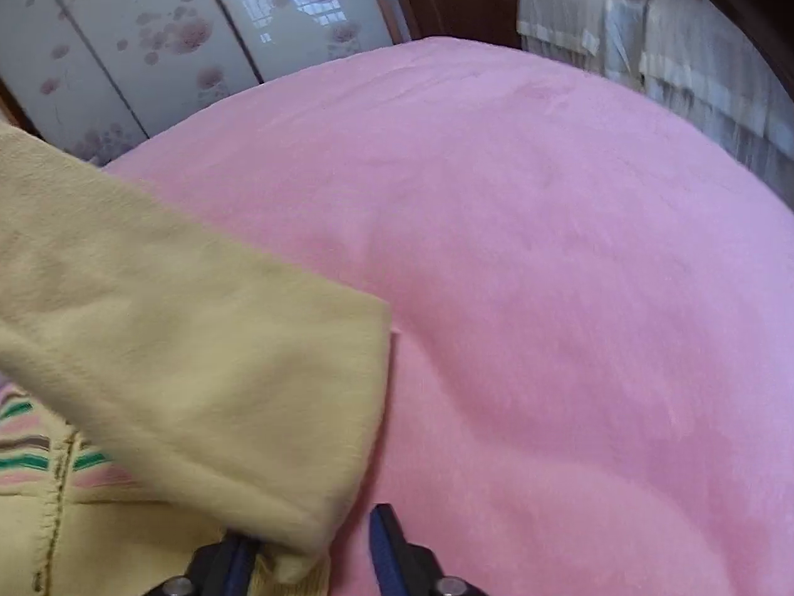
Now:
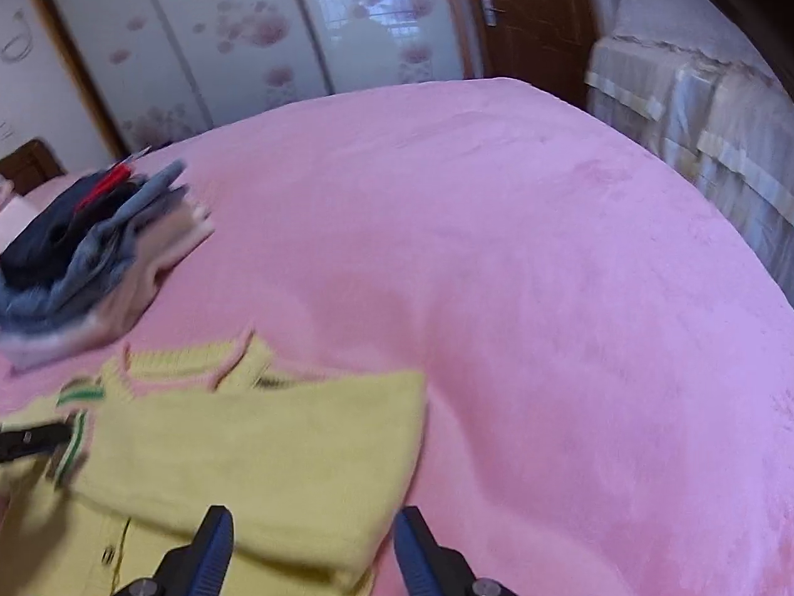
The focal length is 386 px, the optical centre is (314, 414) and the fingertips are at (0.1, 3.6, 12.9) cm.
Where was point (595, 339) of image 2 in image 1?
[574, 228]
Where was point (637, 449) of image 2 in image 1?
[660, 342]
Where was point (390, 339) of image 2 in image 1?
[325, 275]
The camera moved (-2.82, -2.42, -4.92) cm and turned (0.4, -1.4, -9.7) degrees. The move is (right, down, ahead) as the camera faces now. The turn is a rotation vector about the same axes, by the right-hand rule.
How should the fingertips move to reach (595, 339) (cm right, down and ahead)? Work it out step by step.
In image 1: (574, 228)
Lens distortion: too large to triangulate
Depth by eye ≈ 20.4 cm
Right of the camera ≈ 18.8 cm
Down from the camera ≈ -5.0 cm
Offset = (right, down, depth) - fingertips = (18.8, -5.0, 20.4) - (0.1, 3.6, 12.9) = (18.7, -8.6, 7.5) cm
If I closed now, would that point be between the fingertips? no
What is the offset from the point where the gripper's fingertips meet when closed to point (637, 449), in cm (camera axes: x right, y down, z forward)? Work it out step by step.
In image 1: (660, 342)
Lens distortion: large, but it has little effect on this depth
Without the rotation = (660, 342) rotated by (-0.4, 1.4, 9.7) degrees = (684, 405)
Disparity in x = 684 - 637 = 47 px
Pixels from centre = 684 - 314 = 370 px
Depth = (focal length × move right - pixels from centre × move ahead) / disparity = (386 × (-2.82) - 370 × (-4.92)) / 47 = (-1088.52 - (-1820.4)) / 47 = 731.88 / 47 = 15.6 cm
Right of the camera ≈ 17.8 cm
Down from the camera ≈ 1.9 cm
Offset = (right, down, depth) - fingertips = (17.8, 1.9, 15.6) - (0.1, 3.6, 12.9) = (17.7, -1.7, 2.7) cm
If I closed now, would that point be between the fingertips? no
